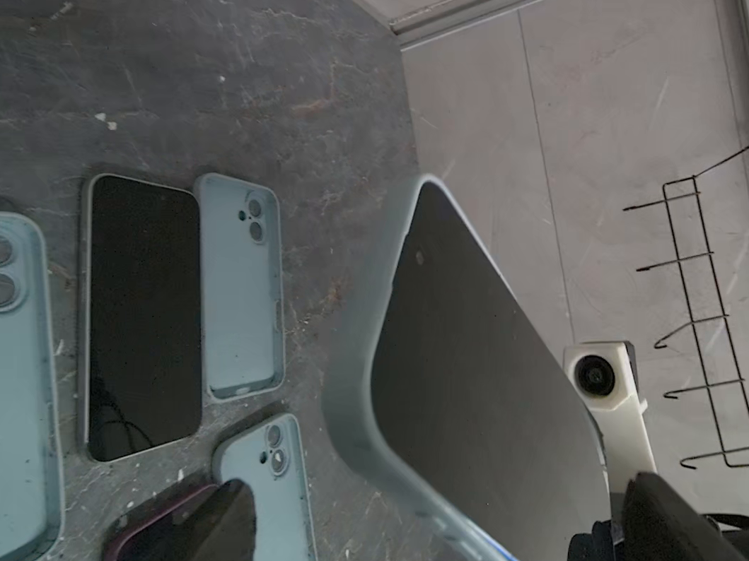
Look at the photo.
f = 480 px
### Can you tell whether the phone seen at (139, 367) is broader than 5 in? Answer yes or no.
no

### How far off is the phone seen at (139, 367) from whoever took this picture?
0.272 m

